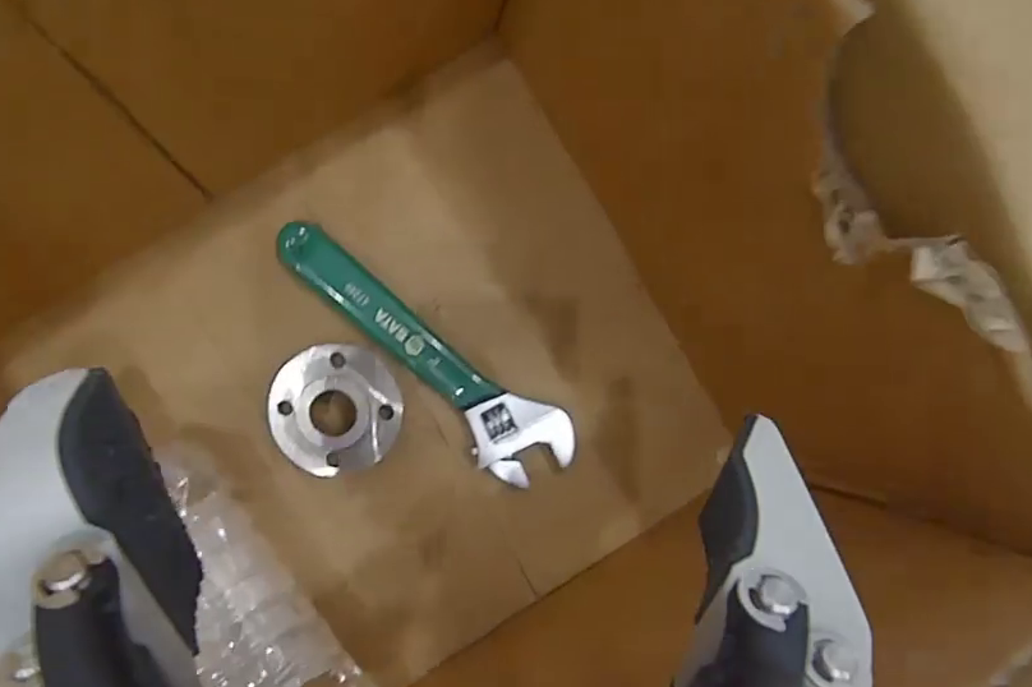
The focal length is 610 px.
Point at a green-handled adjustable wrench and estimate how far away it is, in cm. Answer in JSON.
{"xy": [505, 425], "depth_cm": 26.4}
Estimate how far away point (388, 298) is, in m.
0.255
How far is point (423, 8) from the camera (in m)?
0.202
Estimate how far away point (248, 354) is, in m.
0.264
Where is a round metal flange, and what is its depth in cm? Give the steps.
Location: (335, 406)
Edge pixels: (270, 426), (399, 390)
Apparent span = sqrt((399 - 270)^2 + (426 - 390)^2) = 134 px
Actual span: about 5.6 cm
Depth = focal length * actual span / apparent span = 610 * 5.6 / 134 = 25.5 cm
